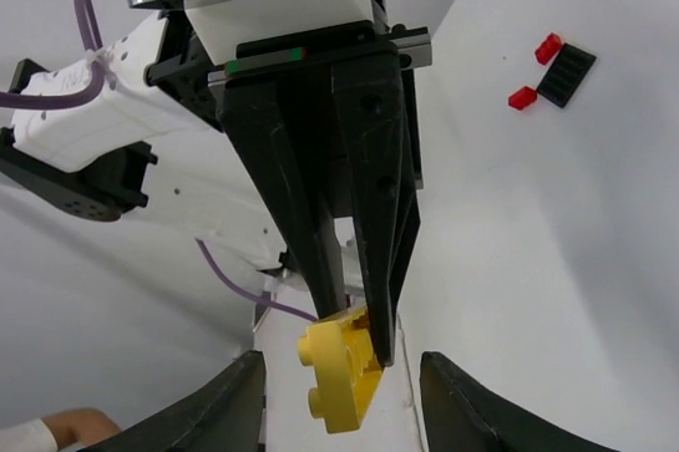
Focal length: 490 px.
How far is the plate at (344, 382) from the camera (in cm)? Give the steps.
Real size ≈ 3.3 cm
Edge pixels: (327, 318), (357, 429)
Size in pixels = sqrt((357 - 327)^2 + (429 - 318)^2) = 115 px
Distance from the camera = focal length * real size / size in pixels = 490 * 3.3 / 115 = 14.1 cm
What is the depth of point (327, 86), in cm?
17.0
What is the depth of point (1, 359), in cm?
121.6
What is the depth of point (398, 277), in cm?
23.1
